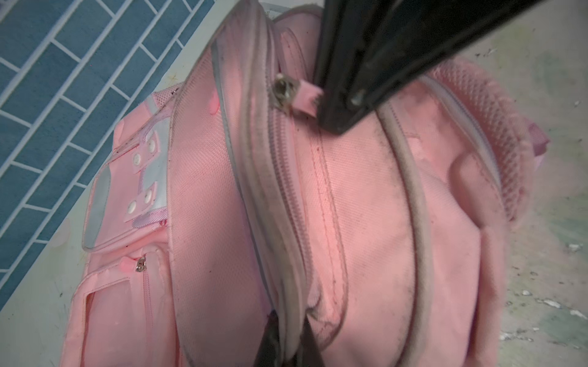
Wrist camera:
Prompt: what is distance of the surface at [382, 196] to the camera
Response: About 0.092 m from the camera.

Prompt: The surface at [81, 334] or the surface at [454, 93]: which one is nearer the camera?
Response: The surface at [454, 93], it seems.

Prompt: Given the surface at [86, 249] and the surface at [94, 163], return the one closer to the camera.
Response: Going with the surface at [86, 249].

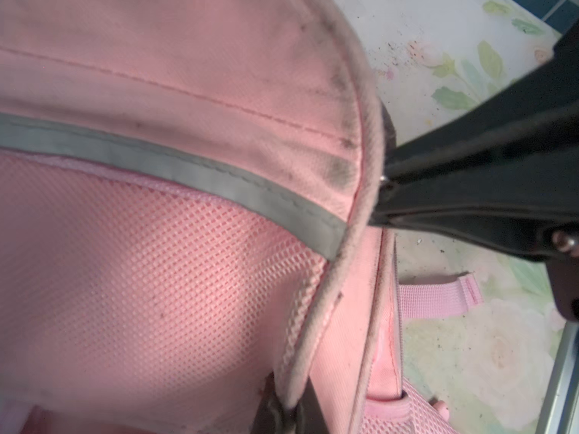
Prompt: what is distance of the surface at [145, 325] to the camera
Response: About 0.073 m from the camera.

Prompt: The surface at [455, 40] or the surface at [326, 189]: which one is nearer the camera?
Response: The surface at [326, 189], it seems.

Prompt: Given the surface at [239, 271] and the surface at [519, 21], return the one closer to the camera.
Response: Going with the surface at [239, 271].

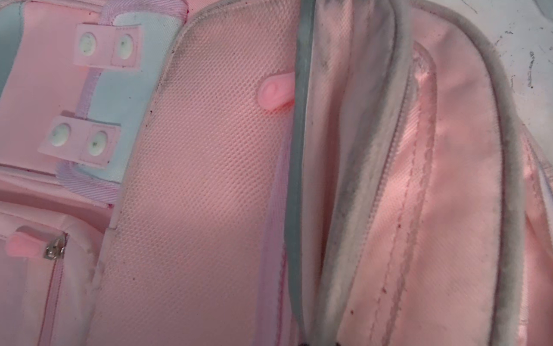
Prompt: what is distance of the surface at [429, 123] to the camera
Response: About 0.093 m from the camera.

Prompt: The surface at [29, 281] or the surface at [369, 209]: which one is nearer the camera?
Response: The surface at [369, 209], it seems.

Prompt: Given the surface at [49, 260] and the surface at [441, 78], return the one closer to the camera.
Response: Going with the surface at [441, 78].

